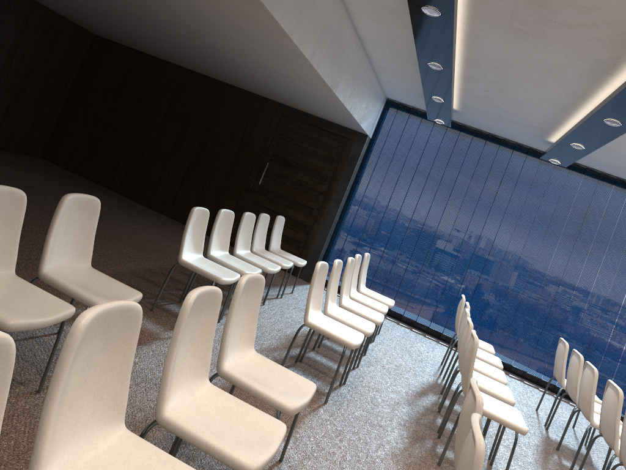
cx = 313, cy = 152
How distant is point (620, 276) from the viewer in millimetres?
7427

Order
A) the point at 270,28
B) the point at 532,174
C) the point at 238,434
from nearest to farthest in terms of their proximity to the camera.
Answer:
the point at 238,434 < the point at 270,28 < the point at 532,174

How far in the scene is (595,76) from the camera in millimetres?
4408

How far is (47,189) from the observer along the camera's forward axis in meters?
7.37

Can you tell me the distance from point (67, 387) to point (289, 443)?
78.7 inches

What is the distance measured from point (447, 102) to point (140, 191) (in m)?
5.51

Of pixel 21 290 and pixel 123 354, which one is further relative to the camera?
pixel 21 290

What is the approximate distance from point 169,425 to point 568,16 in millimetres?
3374

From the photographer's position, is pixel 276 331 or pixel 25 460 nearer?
pixel 25 460

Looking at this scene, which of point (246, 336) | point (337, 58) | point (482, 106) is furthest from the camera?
point (482, 106)

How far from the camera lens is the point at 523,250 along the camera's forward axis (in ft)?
25.5

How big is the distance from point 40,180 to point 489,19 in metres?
6.55

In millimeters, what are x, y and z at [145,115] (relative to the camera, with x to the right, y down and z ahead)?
(-2921, -643, 9362)

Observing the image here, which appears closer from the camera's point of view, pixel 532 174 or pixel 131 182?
pixel 532 174

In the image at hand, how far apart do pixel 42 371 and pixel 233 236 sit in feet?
19.1

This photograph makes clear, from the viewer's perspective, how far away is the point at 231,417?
2.21 metres

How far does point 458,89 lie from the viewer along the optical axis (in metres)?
6.42

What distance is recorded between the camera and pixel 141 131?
933cm

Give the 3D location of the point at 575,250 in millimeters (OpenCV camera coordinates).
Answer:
(3732, 1397, 7614)

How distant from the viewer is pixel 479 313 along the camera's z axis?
308 inches

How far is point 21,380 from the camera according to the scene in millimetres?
2705

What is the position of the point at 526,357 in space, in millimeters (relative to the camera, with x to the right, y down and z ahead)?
(3024, 2898, 7584)

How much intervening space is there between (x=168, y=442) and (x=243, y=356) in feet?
1.77
